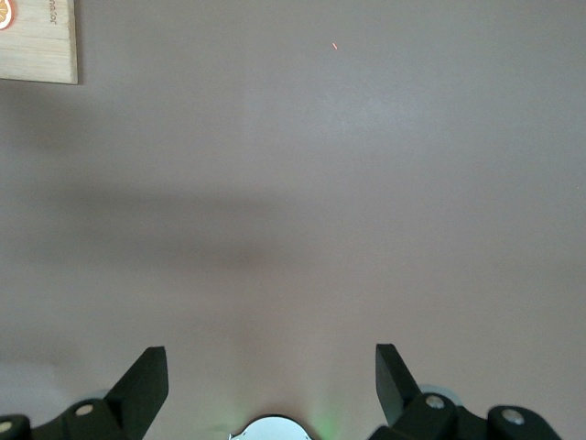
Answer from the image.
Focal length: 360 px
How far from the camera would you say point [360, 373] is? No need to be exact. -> 683 mm
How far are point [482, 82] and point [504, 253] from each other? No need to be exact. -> 297 mm
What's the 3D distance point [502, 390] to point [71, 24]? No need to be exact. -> 995 mm
